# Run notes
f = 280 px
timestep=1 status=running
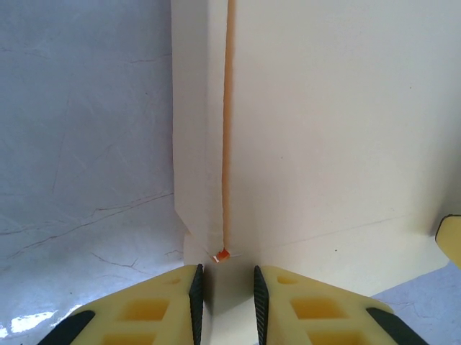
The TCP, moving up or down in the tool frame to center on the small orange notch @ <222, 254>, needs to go 1.3cm up.
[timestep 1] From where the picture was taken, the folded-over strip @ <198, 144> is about 8.1cm away.
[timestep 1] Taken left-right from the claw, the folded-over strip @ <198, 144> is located 0.9cm left.
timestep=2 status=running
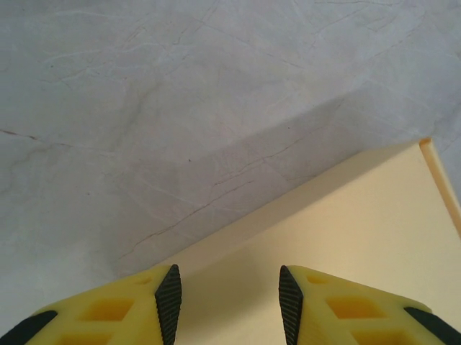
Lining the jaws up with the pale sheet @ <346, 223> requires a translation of 4.6cm right and 0.7cm up.
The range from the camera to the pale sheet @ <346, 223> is 10.9cm.
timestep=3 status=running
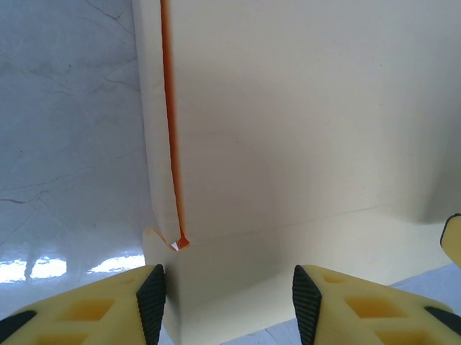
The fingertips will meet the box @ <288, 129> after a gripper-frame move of 2.7cm right, 3.4cm up and 5.4cm forward.
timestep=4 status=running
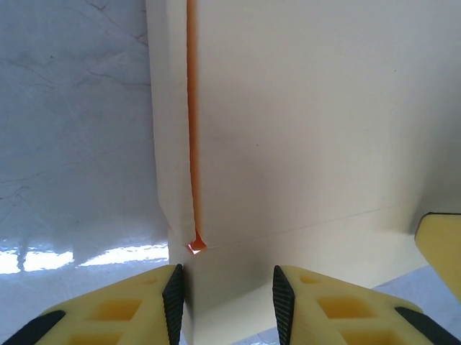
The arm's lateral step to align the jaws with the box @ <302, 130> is 2.4cm right.
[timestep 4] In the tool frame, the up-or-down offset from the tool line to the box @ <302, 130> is 4.5cm up.
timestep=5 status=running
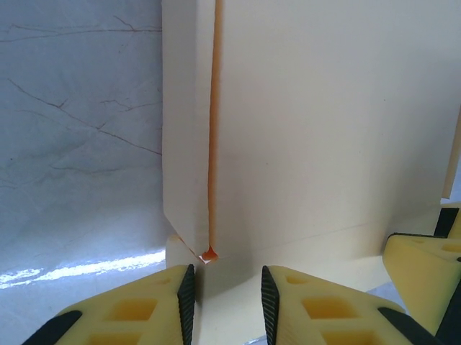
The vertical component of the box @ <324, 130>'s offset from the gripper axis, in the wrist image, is 4.1cm up.
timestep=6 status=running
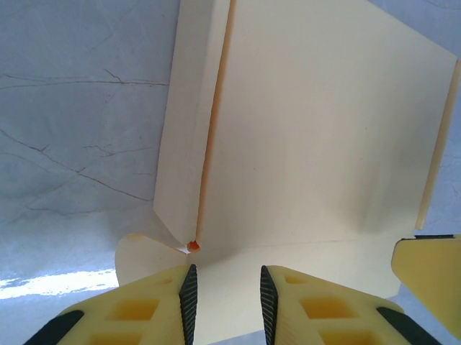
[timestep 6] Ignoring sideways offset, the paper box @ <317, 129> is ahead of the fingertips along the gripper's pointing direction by 4.8cm.
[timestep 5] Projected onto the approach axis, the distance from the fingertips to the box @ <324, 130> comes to 3.1cm.
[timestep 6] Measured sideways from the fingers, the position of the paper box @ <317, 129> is 3.8cm right.
